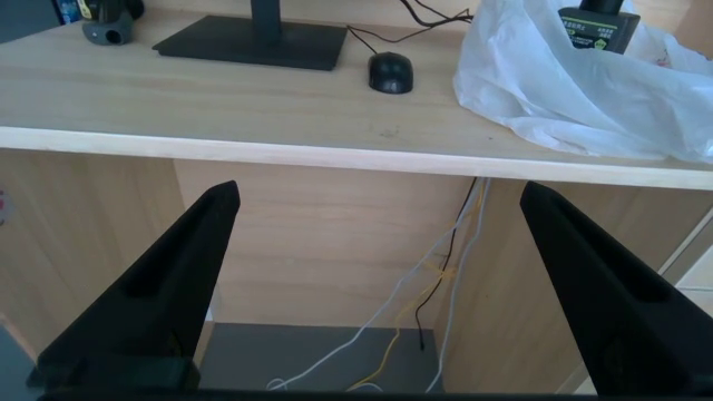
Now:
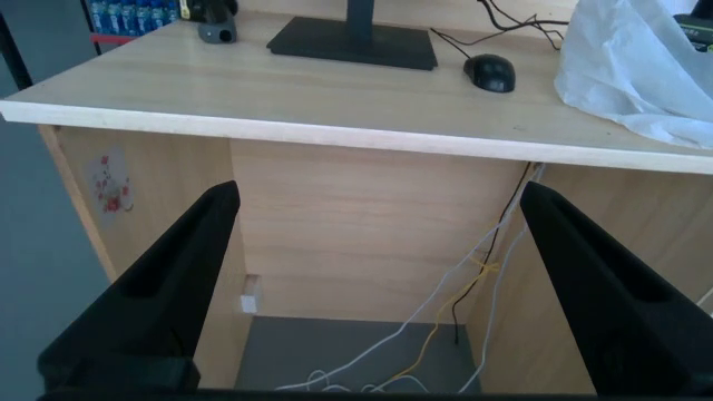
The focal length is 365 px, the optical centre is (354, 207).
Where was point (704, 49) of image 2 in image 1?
[592, 45]
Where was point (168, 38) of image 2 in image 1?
[53, 39]
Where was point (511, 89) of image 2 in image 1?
[408, 90]
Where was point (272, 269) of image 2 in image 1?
[227, 274]
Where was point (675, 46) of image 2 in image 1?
[556, 43]
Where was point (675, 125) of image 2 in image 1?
[557, 129]
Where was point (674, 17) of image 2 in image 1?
[559, 12]
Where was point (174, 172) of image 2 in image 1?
[79, 180]
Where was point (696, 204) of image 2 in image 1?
[618, 210]
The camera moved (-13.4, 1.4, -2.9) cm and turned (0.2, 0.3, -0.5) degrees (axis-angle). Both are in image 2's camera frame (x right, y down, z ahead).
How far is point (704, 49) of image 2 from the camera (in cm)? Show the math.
In image 1: (592, 45)
Lens distortion: small
Corrected for the turn = (592, 45) rotated by (-0.2, -0.3, 0.5) degrees = (590, 49)
Disparity in x = 590 - 704 = -114 px
Pixels from centre = 590 - 354 = 236 px
Depth = (focal length * move right - pixels from centre * move ahead) / disparity = (365 * (-13.4) - 236 * (-2.9)) / (-114) = (-4891 - (-684.4)) / (-114) = -4206.6 / (-114) = 36.9 cm
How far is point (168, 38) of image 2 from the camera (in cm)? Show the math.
In image 1: (53, 39)
Lens distortion: small
Corrected for the turn = (53, 39) rotated by (-0.2, -0.3, 0.5) degrees = (52, 37)
Disparity in x = 52 - 168 = -116 px
Pixels from centre = 52 - 354 = -302 px
Depth = (focal length * move right - pixels from centre * move ahead) / disparity = (365 * (-13.4) - (-302) * (-2.9)) / (-116) = (-4891 - 875.8) / (-116) = -5766.8 / (-116) = 49.7 cm
